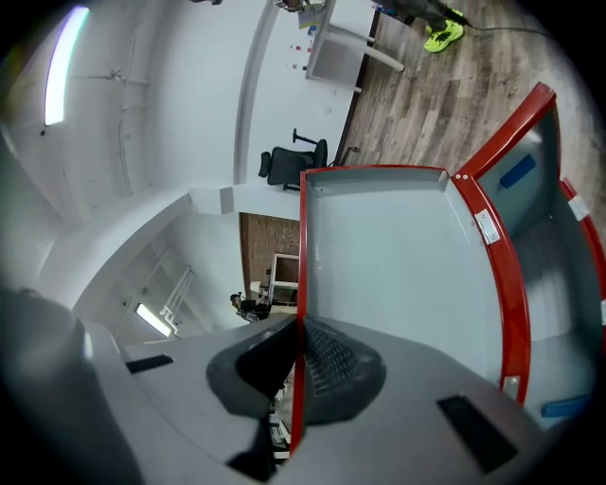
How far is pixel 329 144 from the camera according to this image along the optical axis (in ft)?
5.76

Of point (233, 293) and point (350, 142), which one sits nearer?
point (350, 142)

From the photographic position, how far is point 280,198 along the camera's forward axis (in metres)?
2.05

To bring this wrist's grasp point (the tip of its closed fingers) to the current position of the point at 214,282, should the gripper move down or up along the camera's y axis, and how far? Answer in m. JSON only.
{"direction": "down", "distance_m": 0.880}

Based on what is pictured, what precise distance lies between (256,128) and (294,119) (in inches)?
20.39

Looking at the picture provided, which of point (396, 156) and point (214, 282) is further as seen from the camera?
point (214, 282)

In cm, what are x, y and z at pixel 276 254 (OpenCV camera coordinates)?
(-50.8, 15.7, 289.4)

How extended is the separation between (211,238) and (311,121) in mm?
2573

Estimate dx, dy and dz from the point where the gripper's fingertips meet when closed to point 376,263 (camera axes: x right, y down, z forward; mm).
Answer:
(72, -38, 10)

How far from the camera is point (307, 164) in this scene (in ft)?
5.60

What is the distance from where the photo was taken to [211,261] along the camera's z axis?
2.86 meters

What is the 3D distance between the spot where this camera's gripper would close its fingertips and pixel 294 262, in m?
3.05

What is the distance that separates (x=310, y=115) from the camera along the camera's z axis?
1496mm

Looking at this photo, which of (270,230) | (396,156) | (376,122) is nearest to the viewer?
(396,156)

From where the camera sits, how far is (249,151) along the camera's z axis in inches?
68.43

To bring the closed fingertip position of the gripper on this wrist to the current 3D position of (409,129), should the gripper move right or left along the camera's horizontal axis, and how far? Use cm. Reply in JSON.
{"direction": "right", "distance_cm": 74.0}

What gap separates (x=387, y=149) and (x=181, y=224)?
3.27 metres

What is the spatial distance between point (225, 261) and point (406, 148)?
3.34 metres

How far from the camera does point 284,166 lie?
5.654ft

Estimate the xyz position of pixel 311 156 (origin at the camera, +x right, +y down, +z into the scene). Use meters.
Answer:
(0.131, -1.160, 1.666)

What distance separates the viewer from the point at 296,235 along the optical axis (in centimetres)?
270.9

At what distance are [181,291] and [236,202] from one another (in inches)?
96.73

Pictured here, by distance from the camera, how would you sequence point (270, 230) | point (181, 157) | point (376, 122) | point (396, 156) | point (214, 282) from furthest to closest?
point (214, 282)
point (270, 230)
point (181, 157)
point (376, 122)
point (396, 156)

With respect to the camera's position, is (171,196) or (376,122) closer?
(376,122)

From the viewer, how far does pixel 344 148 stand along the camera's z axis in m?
1.78

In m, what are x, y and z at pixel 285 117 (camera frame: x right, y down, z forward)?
(-0.214, -1.693, 1.503)

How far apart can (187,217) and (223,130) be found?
1.62 meters
